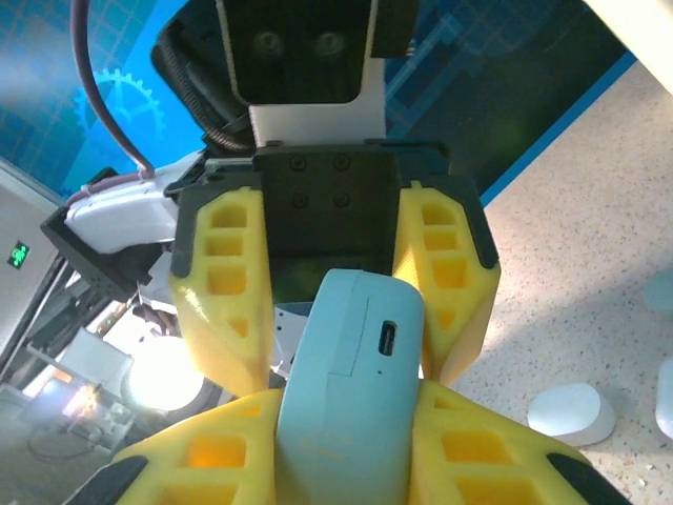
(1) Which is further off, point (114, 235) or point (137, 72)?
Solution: point (137, 72)
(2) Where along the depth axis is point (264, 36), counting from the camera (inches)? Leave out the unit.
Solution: 4.6
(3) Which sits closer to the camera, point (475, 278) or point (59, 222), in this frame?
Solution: point (475, 278)
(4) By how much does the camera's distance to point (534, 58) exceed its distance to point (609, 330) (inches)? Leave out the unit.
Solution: 11.3
